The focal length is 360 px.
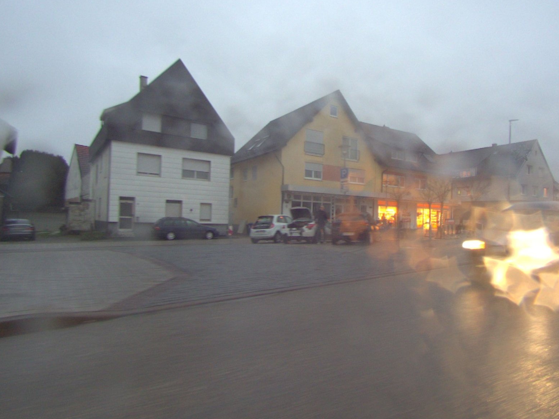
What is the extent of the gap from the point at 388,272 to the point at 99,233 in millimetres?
20733

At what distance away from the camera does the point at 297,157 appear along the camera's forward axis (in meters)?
30.8

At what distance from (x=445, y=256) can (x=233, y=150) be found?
21.2 metres

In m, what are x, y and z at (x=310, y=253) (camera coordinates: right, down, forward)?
(0.91, 1.22, 10.15)

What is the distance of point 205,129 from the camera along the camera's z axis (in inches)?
1117

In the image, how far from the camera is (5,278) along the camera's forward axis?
20.9 feet

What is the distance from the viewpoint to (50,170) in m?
46.7

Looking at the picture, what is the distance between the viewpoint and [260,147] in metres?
32.5

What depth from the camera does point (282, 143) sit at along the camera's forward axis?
30054 mm

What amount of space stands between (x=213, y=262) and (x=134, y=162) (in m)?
19.7

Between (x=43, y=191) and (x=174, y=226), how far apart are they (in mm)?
32033

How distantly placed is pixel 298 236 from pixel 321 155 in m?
16.7

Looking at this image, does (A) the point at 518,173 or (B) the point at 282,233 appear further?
(A) the point at 518,173

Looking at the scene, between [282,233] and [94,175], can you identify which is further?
[94,175]

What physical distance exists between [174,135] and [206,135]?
8.46 ft

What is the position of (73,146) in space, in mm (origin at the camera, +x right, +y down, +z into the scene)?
(-25456, -7492, 45820)

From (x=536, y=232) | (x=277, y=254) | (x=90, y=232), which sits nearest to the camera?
(x=536, y=232)

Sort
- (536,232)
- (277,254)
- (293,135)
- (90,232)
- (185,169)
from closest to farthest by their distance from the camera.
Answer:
(536,232), (277,254), (90,232), (185,169), (293,135)

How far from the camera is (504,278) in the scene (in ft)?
24.7

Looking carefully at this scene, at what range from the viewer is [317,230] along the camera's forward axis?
1662cm

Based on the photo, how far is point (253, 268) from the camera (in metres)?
7.76

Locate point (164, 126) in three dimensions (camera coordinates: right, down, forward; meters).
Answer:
(-8.31, -5.78, 26.49)
